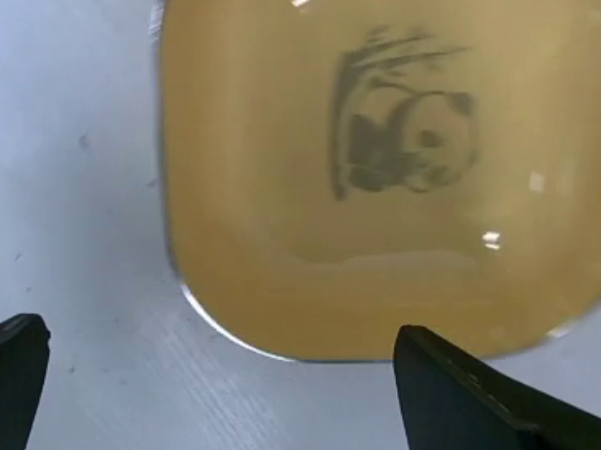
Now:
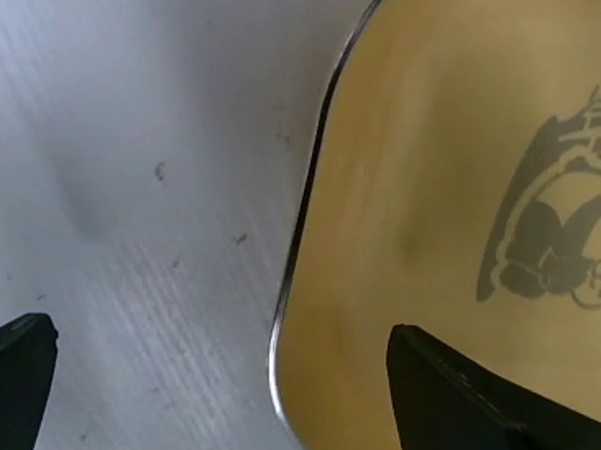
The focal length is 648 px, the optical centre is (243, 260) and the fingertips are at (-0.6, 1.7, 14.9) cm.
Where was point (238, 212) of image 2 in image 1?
[143, 163]
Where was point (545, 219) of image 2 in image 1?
[366, 127]
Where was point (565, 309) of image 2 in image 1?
[405, 196]
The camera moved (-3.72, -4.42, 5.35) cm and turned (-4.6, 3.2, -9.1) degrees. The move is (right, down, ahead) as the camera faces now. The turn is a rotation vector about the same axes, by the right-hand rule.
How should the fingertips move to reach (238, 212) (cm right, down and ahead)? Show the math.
Match in image 1: (143, 163)
Lens distortion: small
Without the rotation = (143, 163) rotated by (4.6, -3.2, 9.1) degrees = (125, 90)
Parallax in y = 90 - 212 = -122 px
Pixels from centre = 90 - 260 = -170 px
Depth = (focal length * move down - pixels from centre * move ahead) / parallax = (648 * (-4.42) - (-170) * 5.35) / (-122) = (-2864.16 - (-909.5)) / (-122) = -1954.66 / (-122) = 16.0 cm
Right of the camera = (x - centre x) * depth / focal length = (238 - 243) * 16.0 / 648 = -0.1 cm
Down from the camera = (y - centre y) * depth / focal length = (212 - 260) * 16.0 / 648 = -1.2 cm
From the fingertips = (right, down, depth) - fingertips = (-0.1, -1.2, 16.0) - (-0.6, 1.7, 14.9) = (0.5, -2.9, 1.1) cm
If I closed now, would that point be between the fingertips? no
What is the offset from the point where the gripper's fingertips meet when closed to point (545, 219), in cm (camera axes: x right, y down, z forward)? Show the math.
Match in image 1: (366, 127)
Lens distortion: small
Without the rotation = (366, 127) rotated by (4.6, -3.2, 9.1) degrees = (355, 92)
Parallax in x = 355 - 545 = -190 px
Pixels from centre = 355 - 243 = 112 px
Depth = (focal length * move right - pixels from centre * move ahead) / parallax = (648 * (-3.72) - 112 * 5.35) / (-190) = (-2410.56 - 599.2) / (-190) = -3009.76 / (-190) = 15.8 cm
Right of the camera = (x - centre x) * depth / focal length = (545 - 243) * 15.8 / 648 = 7.4 cm
Down from the camera = (y - centre y) * depth / focal length = (219 - 260) * 15.8 / 648 = -1.0 cm
From the fingertips = (right, down, depth) - fingertips = (7.4, -1.0, 15.8) - (-0.6, 1.7, 14.9) = (8.0, -2.7, 0.9) cm
If I closed now, would that point be between the fingertips? no
